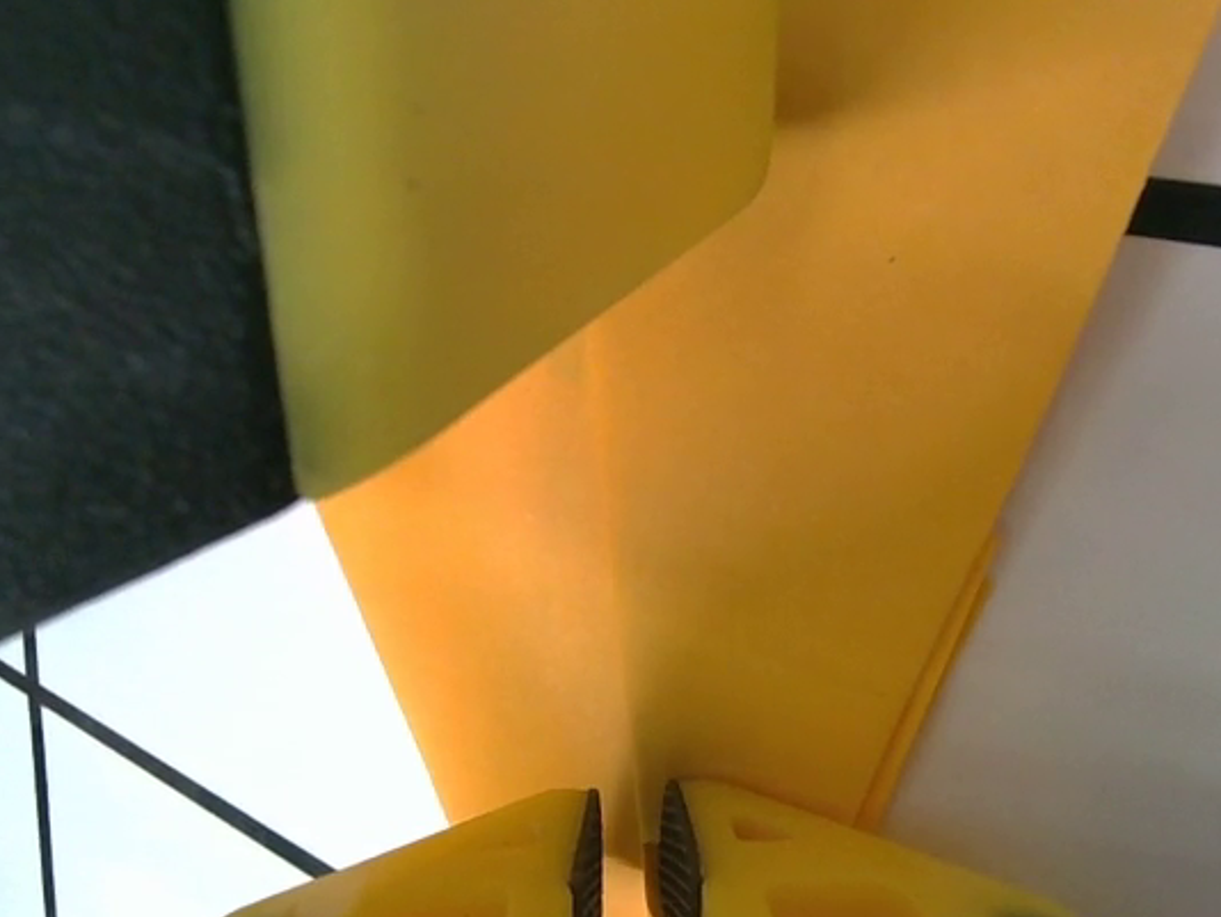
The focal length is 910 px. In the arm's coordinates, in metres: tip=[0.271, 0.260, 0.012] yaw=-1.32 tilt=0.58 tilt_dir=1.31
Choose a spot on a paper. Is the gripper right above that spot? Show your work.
Paper: at (870, 447)
Going straight down, the gripper lands at: (637, 833)
Offset right in the image ≈ 0.023 m
Offset up in the image ≈ 0.042 m
Image right, in the arm's axes = (cos(yaw), sin(yaw)) = (cos(-1.32), sin(-1.32)) = (0.248, -0.969)
Image up, in the arm's axes = (-sin(yaw), cos(yaw)) = (0.969, 0.248)
Move = offset right * image right + offset up * image up = 0.023 * (0.248, -0.969) + 0.042 * (0.969, 0.248) = (0.046, -0.012) m
New position = tip + move = (0.271, 0.260) + (0.046, -0.012) = (0.317, 0.248) m
Length of the move = sqrt(0.046^2 + (-0.012)^2) = 0.048 m
Lined up (within 0.02 m)? 0.048 >= 0.02, so no
